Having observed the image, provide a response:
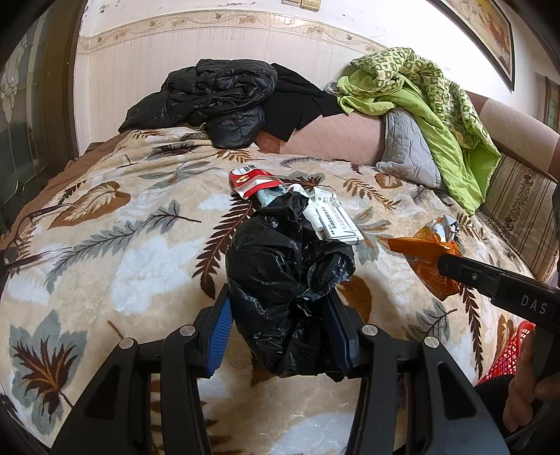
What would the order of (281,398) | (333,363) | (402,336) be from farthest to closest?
(402,336) → (281,398) → (333,363)

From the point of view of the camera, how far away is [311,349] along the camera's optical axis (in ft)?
0.290

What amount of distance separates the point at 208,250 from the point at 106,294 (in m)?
0.130

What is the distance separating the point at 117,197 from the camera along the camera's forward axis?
0.291 meters

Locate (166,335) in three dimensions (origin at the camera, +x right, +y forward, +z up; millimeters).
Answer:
(-94, 146, -85)

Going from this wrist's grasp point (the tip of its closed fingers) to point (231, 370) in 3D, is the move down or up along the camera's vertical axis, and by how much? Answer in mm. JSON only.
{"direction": "down", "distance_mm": 71}

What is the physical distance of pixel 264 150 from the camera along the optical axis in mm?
658

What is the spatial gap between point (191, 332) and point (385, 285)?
236 millimetres

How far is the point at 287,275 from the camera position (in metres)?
0.092

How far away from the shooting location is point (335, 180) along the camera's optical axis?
49.7cm

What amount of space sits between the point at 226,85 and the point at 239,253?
648 millimetres

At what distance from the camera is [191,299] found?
18.3 cm

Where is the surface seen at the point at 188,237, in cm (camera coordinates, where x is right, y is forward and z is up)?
(-11.2, 25.2, -0.7)

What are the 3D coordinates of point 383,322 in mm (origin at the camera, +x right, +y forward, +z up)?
(109, 191, -94)

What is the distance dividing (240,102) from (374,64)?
0.540m

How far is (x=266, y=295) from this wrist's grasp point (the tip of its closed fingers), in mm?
38

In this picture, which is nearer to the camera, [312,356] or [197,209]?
[312,356]

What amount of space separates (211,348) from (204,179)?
314 mm

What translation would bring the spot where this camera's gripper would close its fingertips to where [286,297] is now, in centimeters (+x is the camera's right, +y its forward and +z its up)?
(0.3, -3.9, 0.6)

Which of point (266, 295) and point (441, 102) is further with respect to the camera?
point (441, 102)

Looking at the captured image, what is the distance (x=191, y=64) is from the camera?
0.643 m

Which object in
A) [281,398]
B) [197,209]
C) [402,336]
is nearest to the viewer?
[281,398]

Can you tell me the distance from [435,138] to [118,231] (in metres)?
0.945

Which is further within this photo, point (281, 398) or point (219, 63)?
point (219, 63)

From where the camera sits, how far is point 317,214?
335 millimetres

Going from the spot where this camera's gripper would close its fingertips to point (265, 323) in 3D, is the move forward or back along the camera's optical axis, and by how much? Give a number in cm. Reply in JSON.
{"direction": "back", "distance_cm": 3.8}

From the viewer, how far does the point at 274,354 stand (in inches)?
3.55
